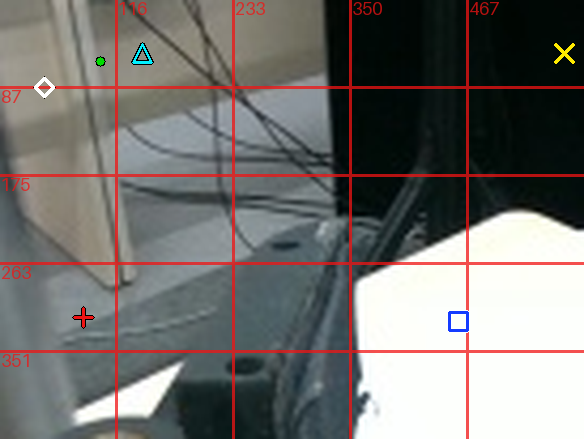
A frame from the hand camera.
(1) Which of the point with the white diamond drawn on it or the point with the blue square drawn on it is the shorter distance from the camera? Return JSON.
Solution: {"estimate": "point with the blue square drawn on it"}
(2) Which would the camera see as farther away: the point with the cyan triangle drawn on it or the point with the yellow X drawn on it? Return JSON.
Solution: {"estimate": "point with the cyan triangle drawn on it"}
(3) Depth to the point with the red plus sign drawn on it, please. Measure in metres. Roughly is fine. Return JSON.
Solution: {"estimate_m": 1.8}
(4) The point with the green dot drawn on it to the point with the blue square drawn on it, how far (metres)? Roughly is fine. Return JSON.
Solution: {"estimate_m": 1.3}
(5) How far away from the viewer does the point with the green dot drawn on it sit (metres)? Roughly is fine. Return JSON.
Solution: {"estimate_m": 1.7}
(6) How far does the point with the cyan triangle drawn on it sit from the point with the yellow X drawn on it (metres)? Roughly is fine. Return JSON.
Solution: {"estimate_m": 0.8}
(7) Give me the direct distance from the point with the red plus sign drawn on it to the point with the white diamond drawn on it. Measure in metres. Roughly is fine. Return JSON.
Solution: {"estimate_m": 0.4}
